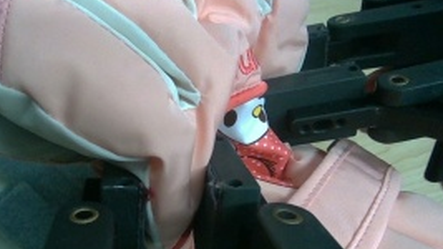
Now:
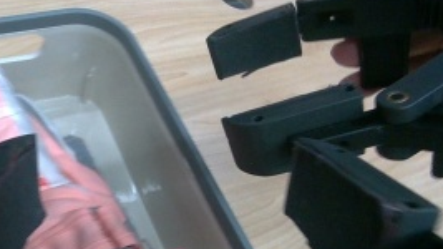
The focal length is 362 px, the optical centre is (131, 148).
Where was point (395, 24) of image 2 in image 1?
moved
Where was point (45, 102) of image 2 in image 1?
hidden
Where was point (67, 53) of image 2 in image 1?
out of view
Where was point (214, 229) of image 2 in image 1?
hidden
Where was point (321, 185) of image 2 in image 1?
on the gripper
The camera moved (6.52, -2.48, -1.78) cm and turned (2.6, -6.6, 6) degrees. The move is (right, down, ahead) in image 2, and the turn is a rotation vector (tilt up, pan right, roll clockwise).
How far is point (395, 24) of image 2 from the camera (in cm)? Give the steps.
In image 1: it moved, so can't triangulate
Depth by eye ≈ 14.5 cm
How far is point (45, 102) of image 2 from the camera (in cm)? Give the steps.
In image 1: hidden, so can't triangulate
Depth by eye ≈ 31.1 cm
